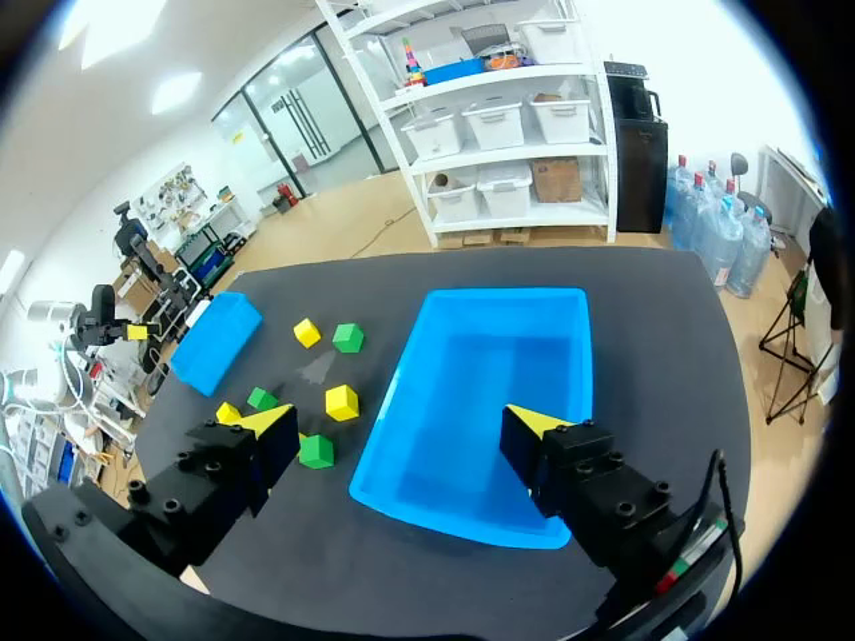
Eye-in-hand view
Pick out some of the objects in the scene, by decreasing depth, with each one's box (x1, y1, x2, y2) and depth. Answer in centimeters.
1. white plastic storage box: [426, 175, 480, 222], 150.9 cm
2. white plastic storage box: [477, 163, 533, 219], 133.7 cm
3. cardboard box: [532, 158, 582, 203], 130.4 cm
4. white plastic storage box: [401, 107, 461, 159], 124.6 cm
5. white plastic storage box: [462, 96, 524, 150], 107.3 cm
6. white plastic storage box: [529, 99, 590, 144], 94.2 cm
7. small blue bin: [171, 292, 262, 397], 44.1 cm
8. yellow cube: [294, 318, 321, 349], 42.8 cm
9. green cube: [333, 323, 365, 354], 38.1 cm
10. yellow cube: [216, 402, 242, 425], 36.3 cm
11. green cube: [247, 387, 279, 411], 35.9 cm
12. yellow cube: [326, 385, 359, 422], 31.0 cm
13. green cube: [299, 434, 334, 470], 27.3 cm
14. large blue tray: [350, 288, 593, 549], 25.5 cm

